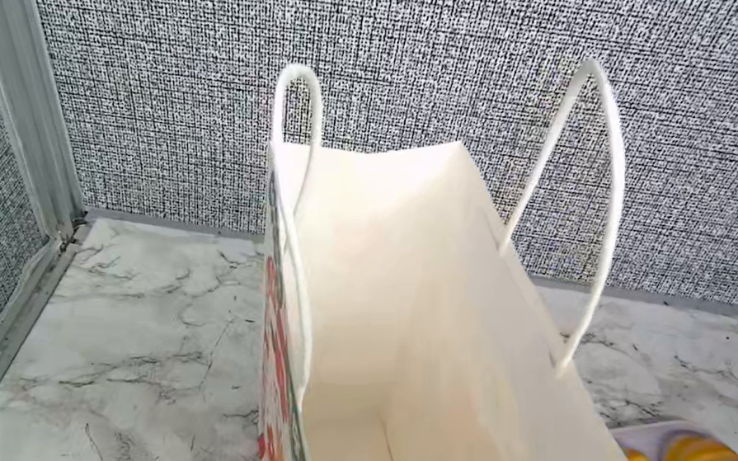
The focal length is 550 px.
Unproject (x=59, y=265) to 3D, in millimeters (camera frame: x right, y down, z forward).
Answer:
(-334, 36, 562)

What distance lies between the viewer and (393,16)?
0.518 meters

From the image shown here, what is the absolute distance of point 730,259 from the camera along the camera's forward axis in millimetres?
666

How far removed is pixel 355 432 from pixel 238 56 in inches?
13.73

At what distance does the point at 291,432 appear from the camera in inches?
7.44

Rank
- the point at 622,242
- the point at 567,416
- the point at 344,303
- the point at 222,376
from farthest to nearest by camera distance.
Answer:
1. the point at 622,242
2. the point at 222,376
3. the point at 344,303
4. the point at 567,416

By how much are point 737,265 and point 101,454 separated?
2.269ft

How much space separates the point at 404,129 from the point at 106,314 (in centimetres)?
34.8

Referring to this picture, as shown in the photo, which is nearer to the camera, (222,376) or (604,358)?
(222,376)

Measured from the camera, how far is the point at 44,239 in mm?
625

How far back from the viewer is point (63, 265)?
56.4 cm

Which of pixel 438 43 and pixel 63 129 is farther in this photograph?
pixel 63 129

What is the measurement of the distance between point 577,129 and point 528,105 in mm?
58

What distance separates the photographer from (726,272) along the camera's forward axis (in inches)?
26.68

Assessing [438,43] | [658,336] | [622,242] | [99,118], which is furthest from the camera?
[622,242]

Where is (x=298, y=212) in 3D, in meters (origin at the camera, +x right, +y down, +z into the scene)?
(-0.040, -0.008, 0.307)

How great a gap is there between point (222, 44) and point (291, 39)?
6.8 cm

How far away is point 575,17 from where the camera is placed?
1.696ft

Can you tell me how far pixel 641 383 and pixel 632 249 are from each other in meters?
0.157

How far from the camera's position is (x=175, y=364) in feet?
1.602

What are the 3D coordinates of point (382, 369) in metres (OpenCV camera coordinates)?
(0.009, 0.104, 0.437)

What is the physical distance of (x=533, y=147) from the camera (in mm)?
597
